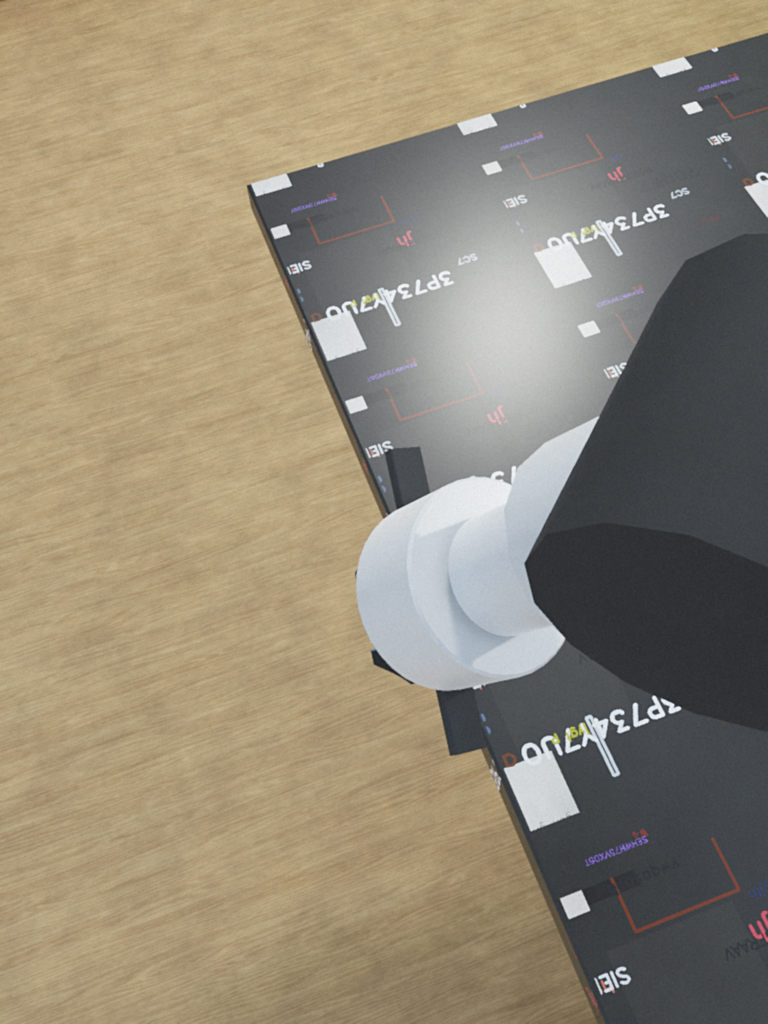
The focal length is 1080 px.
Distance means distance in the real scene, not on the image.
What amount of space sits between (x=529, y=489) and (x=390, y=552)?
0.082 metres

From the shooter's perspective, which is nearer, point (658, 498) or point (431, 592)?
point (658, 498)

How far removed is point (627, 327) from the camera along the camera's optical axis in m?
0.750

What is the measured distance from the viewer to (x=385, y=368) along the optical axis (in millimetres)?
743

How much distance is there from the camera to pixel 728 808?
58.3 cm

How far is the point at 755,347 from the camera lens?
0.276 meters

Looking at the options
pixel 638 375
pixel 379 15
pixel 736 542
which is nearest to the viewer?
pixel 736 542

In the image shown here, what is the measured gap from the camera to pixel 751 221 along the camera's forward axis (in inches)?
31.27

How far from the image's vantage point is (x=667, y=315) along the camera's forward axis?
1.012 feet

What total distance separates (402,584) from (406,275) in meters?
0.434

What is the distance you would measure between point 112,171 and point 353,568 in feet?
3.081

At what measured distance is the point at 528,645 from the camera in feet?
1.351

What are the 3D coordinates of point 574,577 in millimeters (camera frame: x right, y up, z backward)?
(51, -18, -291)

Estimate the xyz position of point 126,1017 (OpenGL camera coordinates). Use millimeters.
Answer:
(-301, -590, -1267)

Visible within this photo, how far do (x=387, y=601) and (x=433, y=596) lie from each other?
0.067 ft

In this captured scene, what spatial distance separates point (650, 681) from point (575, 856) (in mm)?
287

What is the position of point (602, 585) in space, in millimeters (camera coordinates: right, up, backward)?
(58, -19, -287)

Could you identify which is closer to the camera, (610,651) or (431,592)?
(610,651)

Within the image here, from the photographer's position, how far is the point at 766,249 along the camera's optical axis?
0.297 m

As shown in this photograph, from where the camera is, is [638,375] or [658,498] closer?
[658,498]

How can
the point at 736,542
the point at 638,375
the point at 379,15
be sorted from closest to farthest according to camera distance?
the point at 736,542
the point at 638,375
the point at 379,15

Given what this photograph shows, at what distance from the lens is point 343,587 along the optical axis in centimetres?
153.3

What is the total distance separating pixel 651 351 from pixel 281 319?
152.7 centimetres
